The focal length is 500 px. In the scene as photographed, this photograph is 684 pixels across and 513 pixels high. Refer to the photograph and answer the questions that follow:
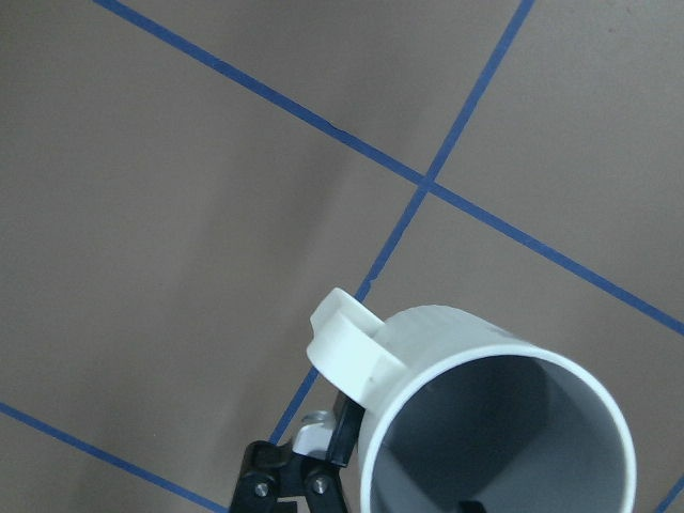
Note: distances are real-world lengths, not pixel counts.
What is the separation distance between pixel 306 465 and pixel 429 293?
0.300m

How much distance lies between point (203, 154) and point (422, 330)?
1.032 feet

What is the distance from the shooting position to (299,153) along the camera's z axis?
1.445ft

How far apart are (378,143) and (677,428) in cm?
41.4

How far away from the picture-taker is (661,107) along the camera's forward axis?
1.414 feet

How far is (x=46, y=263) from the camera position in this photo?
46.2 cm

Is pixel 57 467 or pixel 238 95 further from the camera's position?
pixel 57 467

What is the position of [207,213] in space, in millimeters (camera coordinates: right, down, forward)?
(-122, -42, 452)

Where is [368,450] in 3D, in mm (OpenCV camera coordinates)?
(9, 64, 166)

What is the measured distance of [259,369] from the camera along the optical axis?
0.485 meters

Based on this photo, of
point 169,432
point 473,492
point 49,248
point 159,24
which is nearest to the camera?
point 473,492

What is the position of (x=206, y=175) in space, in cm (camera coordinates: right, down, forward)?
(-12.1, -7.5, 44.5)

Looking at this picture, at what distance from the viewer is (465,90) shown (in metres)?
0.428

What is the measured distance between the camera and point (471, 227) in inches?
17.90

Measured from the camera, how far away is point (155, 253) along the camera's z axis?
1.510 feet

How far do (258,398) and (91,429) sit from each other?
0.173 metres

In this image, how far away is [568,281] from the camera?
0.466 meters

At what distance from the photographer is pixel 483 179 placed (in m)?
0.445

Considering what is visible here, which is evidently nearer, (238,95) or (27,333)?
(238,95)

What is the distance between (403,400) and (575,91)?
0.374 metres

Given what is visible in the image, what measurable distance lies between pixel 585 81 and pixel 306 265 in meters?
0.292

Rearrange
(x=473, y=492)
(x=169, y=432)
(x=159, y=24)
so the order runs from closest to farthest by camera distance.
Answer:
(x=473, y=492), (x=159, y=24), (x=169, y=432)

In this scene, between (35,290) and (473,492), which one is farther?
(35,290)
